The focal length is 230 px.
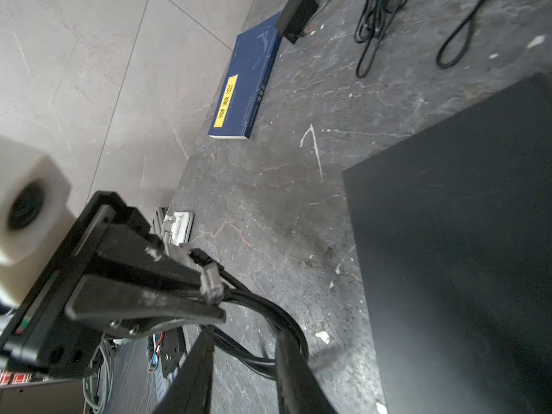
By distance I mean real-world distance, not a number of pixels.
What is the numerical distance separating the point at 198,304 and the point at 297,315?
0.117m

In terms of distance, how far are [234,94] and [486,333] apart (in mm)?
412

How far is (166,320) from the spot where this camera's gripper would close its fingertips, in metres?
0.073

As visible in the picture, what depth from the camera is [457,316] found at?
0.123m

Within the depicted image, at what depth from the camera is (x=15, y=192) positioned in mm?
62

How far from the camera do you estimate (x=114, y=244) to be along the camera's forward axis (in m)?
0.127

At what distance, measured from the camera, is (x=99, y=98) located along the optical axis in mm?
472

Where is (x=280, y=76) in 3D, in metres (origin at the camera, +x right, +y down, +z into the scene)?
(0.004, -0.174, 0.334)

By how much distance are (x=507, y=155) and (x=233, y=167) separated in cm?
30.5

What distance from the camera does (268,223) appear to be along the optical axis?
276 mm

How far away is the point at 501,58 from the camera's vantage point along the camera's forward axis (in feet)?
0.526

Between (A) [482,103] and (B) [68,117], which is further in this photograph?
(B) [68,117]

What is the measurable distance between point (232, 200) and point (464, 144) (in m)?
0.270

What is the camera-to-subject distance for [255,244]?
0.931 ft

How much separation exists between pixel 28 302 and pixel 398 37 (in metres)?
0.314

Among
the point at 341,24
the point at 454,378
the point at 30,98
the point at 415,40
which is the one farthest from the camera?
the point at 30,98

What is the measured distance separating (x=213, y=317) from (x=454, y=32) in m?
0.239

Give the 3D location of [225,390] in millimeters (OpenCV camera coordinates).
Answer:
(-58, 194, 257)

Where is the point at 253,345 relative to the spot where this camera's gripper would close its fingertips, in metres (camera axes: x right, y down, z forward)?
(-0.011, 0.087, 0.151)

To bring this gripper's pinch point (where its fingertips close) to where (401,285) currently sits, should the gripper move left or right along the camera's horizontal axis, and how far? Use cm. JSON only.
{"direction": "right", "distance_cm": 8.4}

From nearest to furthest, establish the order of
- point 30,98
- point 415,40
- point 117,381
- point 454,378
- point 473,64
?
point 454,378
point 473,64
point 415,40
point 30,98
point 117,381

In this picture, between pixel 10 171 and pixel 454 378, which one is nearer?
pixel 10 171

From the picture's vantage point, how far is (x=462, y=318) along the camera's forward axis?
0.122 metres

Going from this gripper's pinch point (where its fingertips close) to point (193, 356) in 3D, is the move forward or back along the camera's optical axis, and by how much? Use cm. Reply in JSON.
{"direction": "back", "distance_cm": 2.1}

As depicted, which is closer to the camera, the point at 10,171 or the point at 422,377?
the point at 10,171

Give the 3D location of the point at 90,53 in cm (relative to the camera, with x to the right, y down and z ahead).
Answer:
(-38.6, -30.0, 43.4)

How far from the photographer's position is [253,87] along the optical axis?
0.365 m
